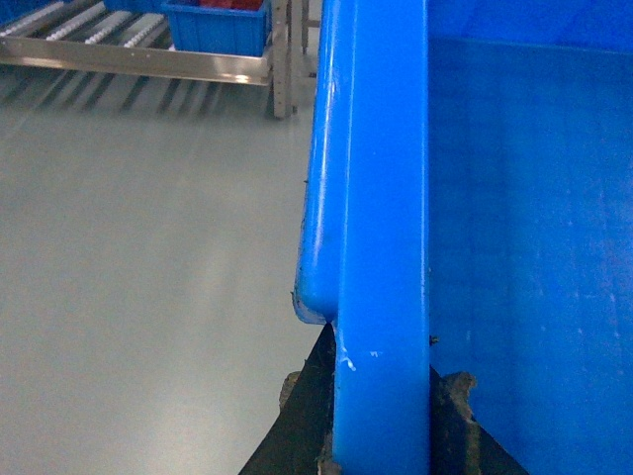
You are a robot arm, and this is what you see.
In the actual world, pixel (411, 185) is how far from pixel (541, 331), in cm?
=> approximately 19.5 cm
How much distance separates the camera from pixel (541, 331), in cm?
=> approximately 22.5 cm
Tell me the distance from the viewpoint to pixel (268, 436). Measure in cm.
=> approximately 6.6 cm
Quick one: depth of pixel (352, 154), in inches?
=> approximately 2.9 in
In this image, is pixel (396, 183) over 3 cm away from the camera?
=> yes
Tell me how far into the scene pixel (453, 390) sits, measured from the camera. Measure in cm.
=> approximately 7.2 cm
